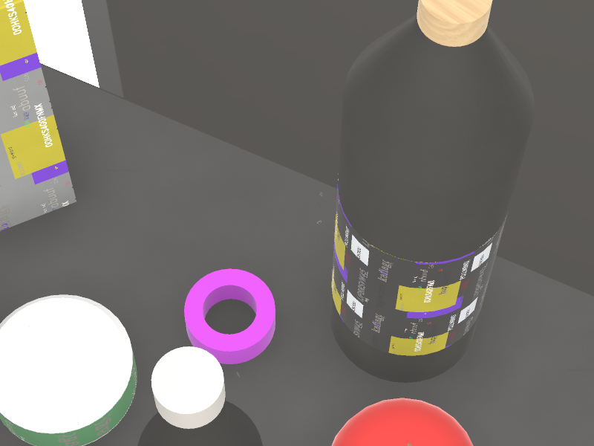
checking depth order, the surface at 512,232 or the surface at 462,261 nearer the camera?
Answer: the surface at 462,261
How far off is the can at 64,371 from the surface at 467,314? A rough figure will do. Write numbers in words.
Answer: nine inches
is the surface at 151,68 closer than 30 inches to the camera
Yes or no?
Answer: no
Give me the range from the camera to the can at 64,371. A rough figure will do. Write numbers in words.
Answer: thirty-two inches
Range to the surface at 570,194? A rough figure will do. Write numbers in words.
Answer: forty-six inches
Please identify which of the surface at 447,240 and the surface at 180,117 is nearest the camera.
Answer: the surface at 447,240
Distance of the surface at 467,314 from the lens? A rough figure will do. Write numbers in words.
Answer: thirty-one inches
